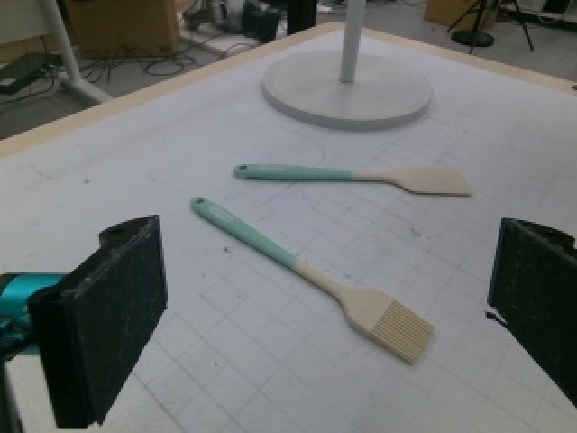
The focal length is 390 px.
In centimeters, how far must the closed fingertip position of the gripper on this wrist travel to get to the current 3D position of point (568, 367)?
6.3

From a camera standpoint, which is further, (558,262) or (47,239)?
(47,239)

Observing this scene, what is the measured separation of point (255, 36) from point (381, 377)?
7.567ft

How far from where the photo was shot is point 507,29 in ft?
8.39

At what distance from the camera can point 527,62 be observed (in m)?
2.14

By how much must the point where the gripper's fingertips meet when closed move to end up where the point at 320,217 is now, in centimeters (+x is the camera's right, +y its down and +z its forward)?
(1.6, -0.7, 20.2)

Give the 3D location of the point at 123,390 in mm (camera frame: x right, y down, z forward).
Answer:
(-89, 93, 209)

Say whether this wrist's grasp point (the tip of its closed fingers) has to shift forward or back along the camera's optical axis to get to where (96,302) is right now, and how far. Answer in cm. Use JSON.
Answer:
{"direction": "back", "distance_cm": 4.8}

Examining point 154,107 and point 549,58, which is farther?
point 549,58

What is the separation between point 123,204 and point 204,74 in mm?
265

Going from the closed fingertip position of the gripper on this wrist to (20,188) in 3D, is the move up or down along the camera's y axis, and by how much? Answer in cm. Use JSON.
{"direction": "up", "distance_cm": 3.1}

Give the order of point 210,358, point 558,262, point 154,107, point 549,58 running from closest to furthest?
point 558,262 → point 210,358 → point 154,107 → point 549,58

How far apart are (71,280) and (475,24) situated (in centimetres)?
274.9

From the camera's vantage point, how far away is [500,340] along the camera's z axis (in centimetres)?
23.7

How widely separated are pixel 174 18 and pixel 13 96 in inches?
34.21

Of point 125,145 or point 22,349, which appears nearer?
point 22,349

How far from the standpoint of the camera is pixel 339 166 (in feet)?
1.21

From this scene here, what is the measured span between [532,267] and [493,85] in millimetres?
532

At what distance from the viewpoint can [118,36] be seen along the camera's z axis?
201.1 cm

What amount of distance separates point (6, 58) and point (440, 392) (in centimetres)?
241.7

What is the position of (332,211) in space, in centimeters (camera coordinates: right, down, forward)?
(3.6, -0.4, 32.1)

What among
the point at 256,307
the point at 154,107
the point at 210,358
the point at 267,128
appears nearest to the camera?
the point at 210,358

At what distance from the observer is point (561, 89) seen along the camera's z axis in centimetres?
53.5

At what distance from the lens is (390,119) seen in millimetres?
420

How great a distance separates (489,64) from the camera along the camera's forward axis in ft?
1.95

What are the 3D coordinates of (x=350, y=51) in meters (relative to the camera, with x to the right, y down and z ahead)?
(0.073, -0.193, 0.456)

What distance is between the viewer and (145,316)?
0.08 metres
